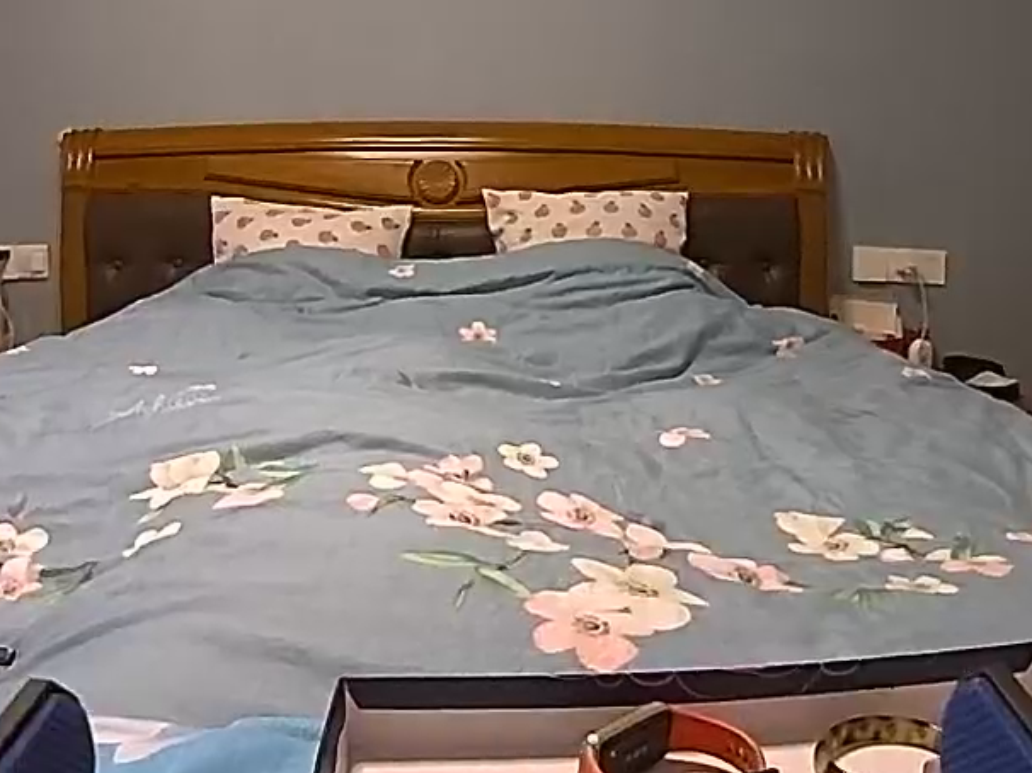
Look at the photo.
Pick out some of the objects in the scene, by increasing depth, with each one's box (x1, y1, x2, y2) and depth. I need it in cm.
patterned pillow: [211, 196, 412, 262], 222.3 cm
patterned pillow: [484, 189, 688, 254], 223.4 cm

